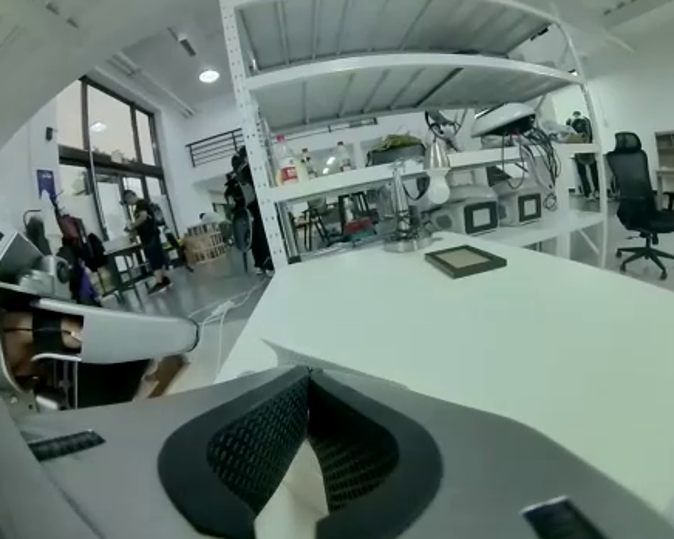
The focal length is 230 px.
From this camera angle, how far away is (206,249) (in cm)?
452.7

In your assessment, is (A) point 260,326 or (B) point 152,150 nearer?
(A) point 260,326

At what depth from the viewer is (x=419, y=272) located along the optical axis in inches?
18.46

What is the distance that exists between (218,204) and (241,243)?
3.646 m

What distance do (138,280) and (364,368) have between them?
13.408 feet

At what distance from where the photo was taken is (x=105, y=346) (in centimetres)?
9.2

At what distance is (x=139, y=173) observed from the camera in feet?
12.557

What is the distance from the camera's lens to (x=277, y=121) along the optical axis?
1043 millimetres

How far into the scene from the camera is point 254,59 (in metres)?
0.927

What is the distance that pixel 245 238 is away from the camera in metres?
2.245

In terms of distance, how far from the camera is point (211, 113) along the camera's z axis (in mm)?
4545

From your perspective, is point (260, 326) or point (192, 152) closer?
point (260, 326)

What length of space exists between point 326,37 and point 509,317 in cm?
144.9

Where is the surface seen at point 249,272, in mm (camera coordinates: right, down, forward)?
(-1097, 49, 2806)

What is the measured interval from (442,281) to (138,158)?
6305 millimetres

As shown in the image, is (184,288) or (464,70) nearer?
(464,70)

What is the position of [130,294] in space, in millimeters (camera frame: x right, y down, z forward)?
(-3214, 455, 2861)
